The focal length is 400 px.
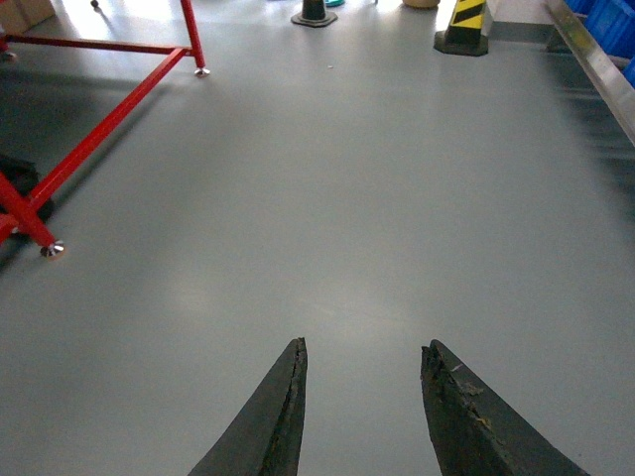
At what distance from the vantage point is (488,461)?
0.065 metres

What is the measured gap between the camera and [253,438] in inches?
2.59

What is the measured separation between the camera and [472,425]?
0.070 m

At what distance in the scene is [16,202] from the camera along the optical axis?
1.200m

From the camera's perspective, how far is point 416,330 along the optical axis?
1.192 meters

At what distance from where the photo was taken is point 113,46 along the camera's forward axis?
2.227 metres

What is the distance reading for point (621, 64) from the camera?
5.233 feet

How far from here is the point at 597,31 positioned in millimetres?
1741

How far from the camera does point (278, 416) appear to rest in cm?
7.4
